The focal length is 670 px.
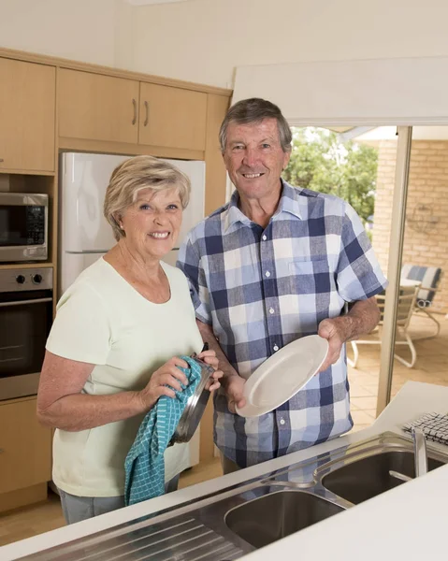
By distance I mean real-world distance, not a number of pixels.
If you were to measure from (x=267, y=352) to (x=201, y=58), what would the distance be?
2801 millimetres

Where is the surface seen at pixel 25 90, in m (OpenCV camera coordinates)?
(-0.91, -0.88, 3.11)

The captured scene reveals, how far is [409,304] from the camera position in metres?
3.90

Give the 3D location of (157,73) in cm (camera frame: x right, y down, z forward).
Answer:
(-43, -135, 438)

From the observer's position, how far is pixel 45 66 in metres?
3.15

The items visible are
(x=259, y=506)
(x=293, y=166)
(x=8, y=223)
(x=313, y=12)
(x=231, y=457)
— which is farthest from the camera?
(x=293, y=166)

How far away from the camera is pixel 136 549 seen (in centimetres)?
122

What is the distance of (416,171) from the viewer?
375cm

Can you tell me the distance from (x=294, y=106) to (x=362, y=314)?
2.21 m

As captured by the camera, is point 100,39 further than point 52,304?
Yes

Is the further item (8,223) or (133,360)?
(8,223)

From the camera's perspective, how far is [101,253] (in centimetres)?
338

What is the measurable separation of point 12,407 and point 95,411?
1952mm

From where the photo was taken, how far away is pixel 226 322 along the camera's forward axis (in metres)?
1.94

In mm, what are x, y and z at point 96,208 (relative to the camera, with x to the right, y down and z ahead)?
(-626, -357, 3320)

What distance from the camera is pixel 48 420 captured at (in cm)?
149

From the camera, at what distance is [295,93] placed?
12.5ft

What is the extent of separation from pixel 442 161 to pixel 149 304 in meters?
2.56

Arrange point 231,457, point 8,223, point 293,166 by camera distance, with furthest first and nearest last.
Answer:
point 293,166 > point 8,223 > point 231,457

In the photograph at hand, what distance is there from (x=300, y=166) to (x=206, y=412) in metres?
1.82

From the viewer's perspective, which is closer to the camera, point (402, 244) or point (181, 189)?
point (181, 189)

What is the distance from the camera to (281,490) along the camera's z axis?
58.7 inches

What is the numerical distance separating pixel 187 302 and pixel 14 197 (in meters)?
1.72
